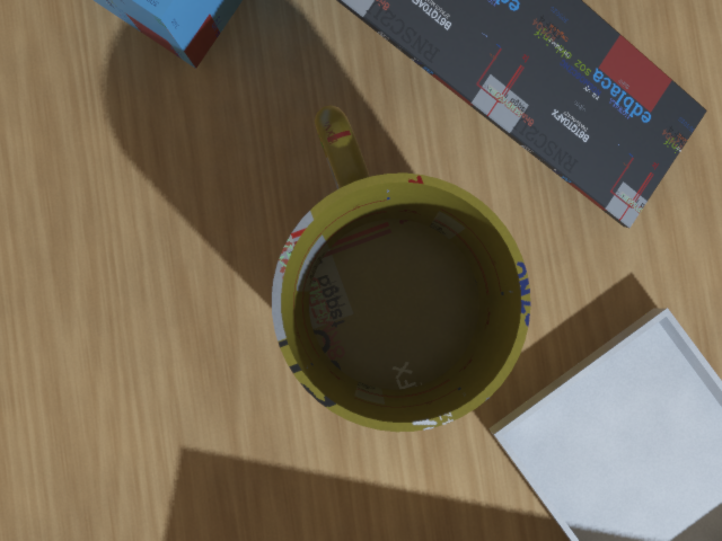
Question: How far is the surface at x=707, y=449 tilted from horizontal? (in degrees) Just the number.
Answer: 0

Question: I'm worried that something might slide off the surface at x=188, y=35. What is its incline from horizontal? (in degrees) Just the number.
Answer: 90

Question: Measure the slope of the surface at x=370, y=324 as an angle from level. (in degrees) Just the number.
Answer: 0

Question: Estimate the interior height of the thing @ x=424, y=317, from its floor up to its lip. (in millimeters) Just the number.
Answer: 81

